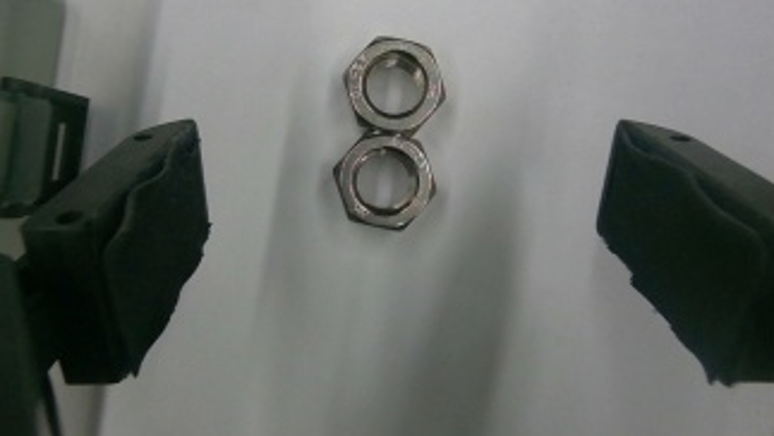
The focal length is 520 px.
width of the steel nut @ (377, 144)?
0.021 m

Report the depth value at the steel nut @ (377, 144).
0.119 m

